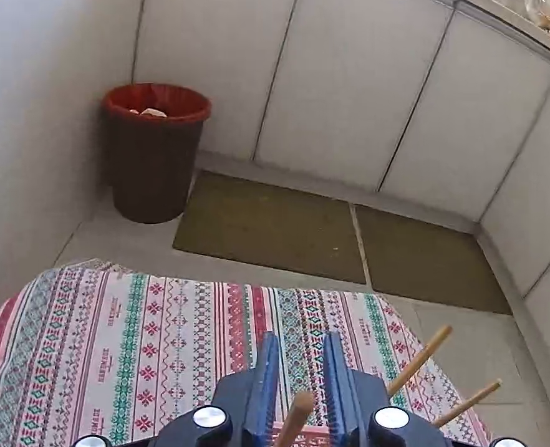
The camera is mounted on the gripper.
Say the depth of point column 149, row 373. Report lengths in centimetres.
I'd say 36.4 cm.
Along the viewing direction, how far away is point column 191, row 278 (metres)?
Somewhere near 0.846 m.
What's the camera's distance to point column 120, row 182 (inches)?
Estimated at 35.5 in.
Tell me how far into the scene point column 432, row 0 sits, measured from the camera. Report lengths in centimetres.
That's 82.7 cm.
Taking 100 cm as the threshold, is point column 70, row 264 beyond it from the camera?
no
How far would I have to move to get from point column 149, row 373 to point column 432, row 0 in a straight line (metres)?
Close to 1.027 m.
